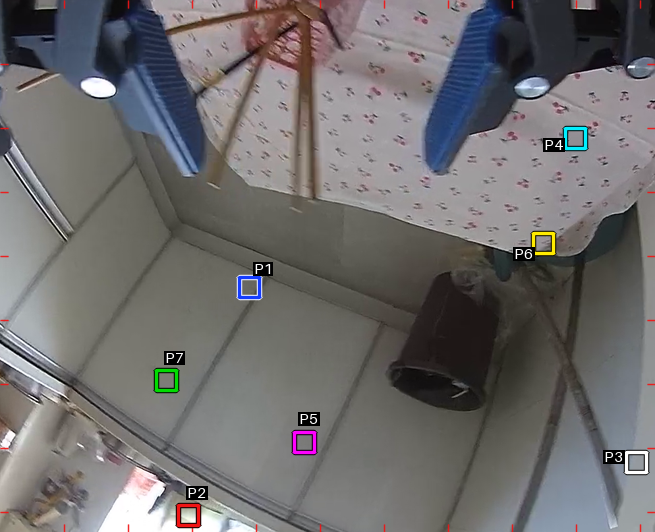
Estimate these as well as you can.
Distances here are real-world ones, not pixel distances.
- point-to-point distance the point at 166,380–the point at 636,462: 117.8 cm
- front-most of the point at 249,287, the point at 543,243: the point at 543,243
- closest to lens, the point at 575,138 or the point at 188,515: the point at 575,138
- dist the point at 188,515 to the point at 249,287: 91.3 cm
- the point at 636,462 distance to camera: 22.9 cm
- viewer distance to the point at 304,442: 104.1 cm
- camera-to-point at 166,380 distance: 112.8 cm
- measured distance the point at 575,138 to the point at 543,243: 17.6 cm
